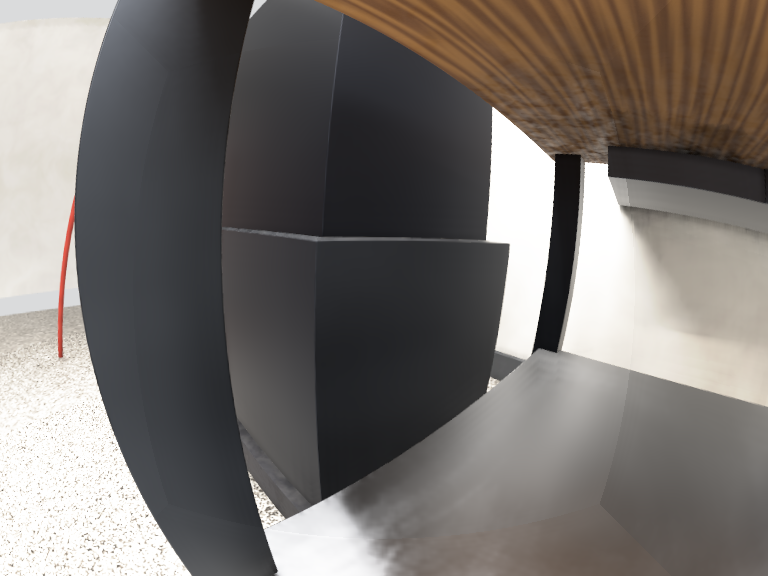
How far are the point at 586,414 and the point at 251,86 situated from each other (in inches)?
42.87

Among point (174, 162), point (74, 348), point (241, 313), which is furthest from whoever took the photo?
point (74, 348)

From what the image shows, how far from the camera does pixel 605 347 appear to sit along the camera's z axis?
106.0 cm

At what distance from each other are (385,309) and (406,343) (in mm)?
99

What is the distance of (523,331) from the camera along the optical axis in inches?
52.12

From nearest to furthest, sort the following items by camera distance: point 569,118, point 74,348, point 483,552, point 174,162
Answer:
point 174,162 → point 483,552 → point 569,118 → point 74,348

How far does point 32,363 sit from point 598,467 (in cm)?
221.7

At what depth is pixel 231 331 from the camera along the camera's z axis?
27.97 inches

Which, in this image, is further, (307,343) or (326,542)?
(307,343)

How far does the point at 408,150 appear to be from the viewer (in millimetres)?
578

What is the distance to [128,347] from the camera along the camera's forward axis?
0.123 meters

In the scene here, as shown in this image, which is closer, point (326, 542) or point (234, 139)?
point (326, 542)

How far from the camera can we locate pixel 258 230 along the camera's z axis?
0.646 meters

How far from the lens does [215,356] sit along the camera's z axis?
0.525 feet

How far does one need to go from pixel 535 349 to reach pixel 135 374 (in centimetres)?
97.4

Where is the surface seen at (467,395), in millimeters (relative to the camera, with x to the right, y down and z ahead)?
(235, 303, 845)

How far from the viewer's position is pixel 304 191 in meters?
0.506

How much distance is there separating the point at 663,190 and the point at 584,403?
569 mm

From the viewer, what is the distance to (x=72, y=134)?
189.0cm

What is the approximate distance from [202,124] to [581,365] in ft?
3.081

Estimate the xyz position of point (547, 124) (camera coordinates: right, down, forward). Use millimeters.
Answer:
(353, -353, 564)

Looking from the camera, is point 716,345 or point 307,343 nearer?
point 307,343

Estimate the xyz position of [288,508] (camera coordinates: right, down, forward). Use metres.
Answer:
(-0.210, 0.484, 0.563)
